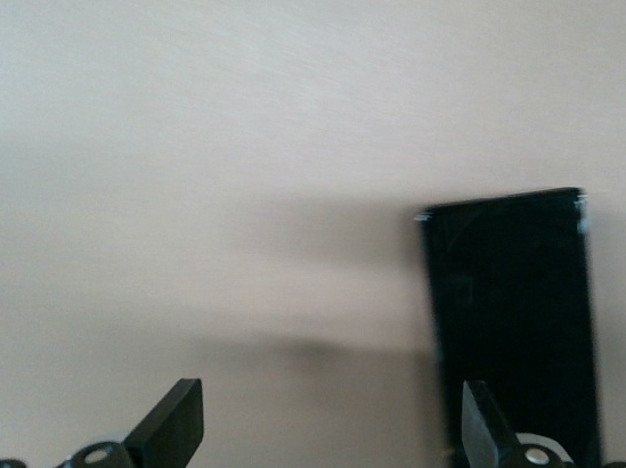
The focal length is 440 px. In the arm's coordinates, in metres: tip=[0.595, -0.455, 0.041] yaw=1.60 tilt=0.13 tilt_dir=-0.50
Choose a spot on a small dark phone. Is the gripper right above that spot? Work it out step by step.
Small dark phone: at (506, 257)
Where the gripper would land: (346, 333)
Gap right in the picture ≈ 0.068 m
Gap up in the picture ≈ 0.043 m
Picture right, in the arm's axes = (cos(yaw), sin(yaw)) = (cos(1.60), sin(1.60)) = (-0.029, 1.000)
Picture up, in the arm's axes = (-sin(yaw), cos(yaw)) = (-1.000, -0.029)
Move = gap right × picture right + gap up × picture up = 0.068 × (-0.029, 1.000) + 0.043 × (-1.000, -0.029) = (-0.045, 0.067) m
New position = tip + move = (0.595, -0.455) + (-0.045, 0.067) = (0.550, -0.388) m
Distance to move = √((-0.045)² + 0.067²) = 0.081 m
Lined up (within 0.02 m)? 0.081 ≥ 0.02, so no
